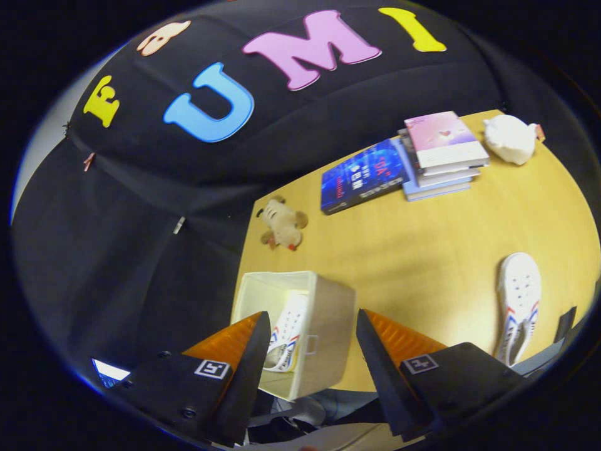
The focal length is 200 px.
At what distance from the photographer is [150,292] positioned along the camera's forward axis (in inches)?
29.09

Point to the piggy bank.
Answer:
(509, 139)

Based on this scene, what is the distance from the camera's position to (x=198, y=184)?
95.2 centimetres

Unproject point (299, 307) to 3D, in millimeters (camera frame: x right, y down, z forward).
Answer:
(-5, 226, 457)

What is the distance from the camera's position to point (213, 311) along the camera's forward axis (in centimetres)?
90.8

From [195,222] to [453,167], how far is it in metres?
1.17

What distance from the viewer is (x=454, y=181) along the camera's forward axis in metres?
0.35

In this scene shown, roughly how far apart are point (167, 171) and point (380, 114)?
99.9cm

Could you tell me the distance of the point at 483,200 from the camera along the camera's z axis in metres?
0.31

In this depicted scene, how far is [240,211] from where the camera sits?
111.7 cm

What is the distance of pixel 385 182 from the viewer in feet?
1.49

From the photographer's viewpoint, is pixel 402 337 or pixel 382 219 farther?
pixel 382 219

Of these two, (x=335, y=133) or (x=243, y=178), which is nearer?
(x=335, y=133)

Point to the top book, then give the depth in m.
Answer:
(444, 134), 0.367 m

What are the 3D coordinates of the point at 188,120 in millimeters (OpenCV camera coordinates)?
(-446, -476, 619)

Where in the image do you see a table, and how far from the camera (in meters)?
(457, 284), 0.279 meters

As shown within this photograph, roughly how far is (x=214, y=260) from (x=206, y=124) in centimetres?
77.8

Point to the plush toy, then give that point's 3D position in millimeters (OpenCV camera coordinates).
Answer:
(282, 223), at (-55, -6, 626)

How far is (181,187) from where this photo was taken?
0.97 m

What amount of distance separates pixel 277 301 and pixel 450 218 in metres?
0.46

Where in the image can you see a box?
[323, 326]

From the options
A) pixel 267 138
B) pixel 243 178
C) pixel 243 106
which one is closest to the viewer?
pixel 243 106
